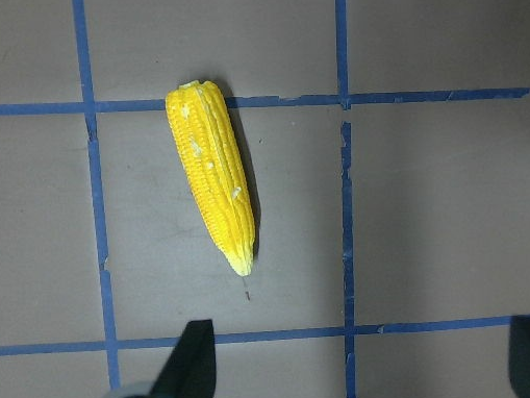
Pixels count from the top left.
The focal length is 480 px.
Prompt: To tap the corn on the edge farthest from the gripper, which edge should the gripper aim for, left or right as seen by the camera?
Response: left

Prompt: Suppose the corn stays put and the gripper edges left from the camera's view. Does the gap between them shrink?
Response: yes

